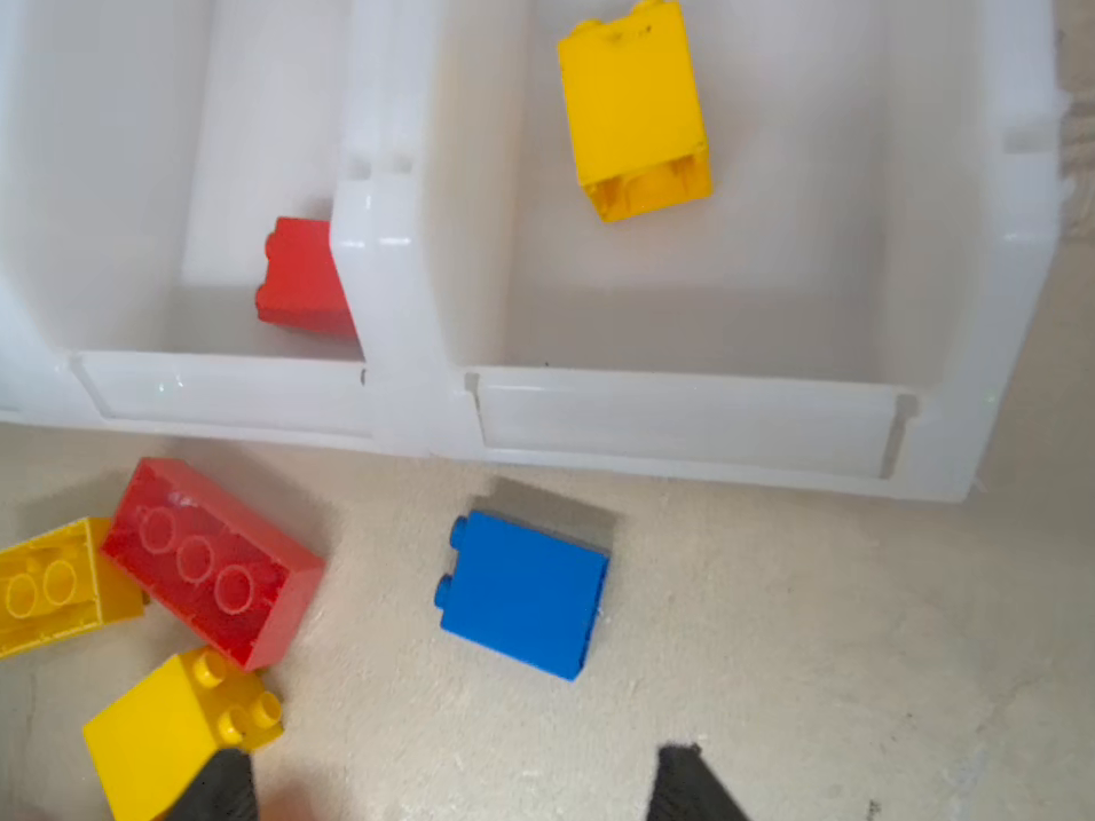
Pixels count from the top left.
Input: Which way, left or right, should the blue lego at <522, 590> be dragged across the image to reach the red lego at <226, 570>?
[1] left [2] right
Output: [1]
Input: In terms of width, is the yellow lego at <622, 65> smaller than 7 cm?
[1] No [2] Yes
Output: [2]
Input: Moving the yellow lego at <622, 65> horizontally to reach the red lego at <226, 570>: right or left?
[1] right [2] left
Output: [2]
